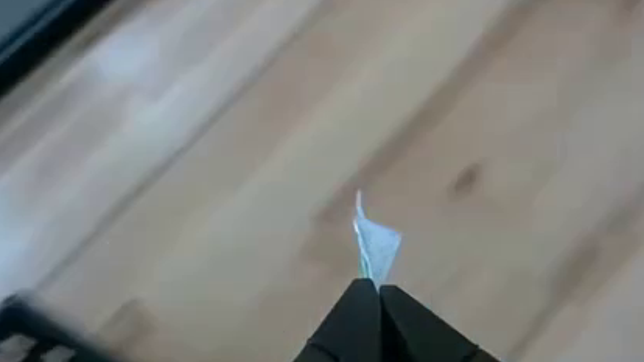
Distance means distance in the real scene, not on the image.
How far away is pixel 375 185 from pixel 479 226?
0.057 m

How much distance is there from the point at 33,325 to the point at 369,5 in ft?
0.829

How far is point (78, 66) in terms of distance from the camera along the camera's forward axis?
0.350 metres

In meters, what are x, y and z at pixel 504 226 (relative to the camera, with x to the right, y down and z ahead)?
(0.090, 0.022, 0.243)

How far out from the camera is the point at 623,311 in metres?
0.215

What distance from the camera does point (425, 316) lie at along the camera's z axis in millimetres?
87

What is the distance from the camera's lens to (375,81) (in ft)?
0.967

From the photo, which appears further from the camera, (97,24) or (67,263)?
(97,24)

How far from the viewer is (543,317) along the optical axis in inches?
8.72

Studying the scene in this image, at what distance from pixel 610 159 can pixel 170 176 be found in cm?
23.7

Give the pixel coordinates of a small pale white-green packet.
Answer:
(372, 241)

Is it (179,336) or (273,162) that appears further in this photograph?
(273,162)

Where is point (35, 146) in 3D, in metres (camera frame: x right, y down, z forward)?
(-0.183, -0.021, 0.328)

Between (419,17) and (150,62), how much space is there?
0.571 ft

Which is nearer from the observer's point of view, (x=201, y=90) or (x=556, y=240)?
(x=556, y=240)

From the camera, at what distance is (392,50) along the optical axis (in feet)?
0.990

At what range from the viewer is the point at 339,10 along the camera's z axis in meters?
0.323

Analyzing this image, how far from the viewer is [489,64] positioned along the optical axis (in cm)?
28.4
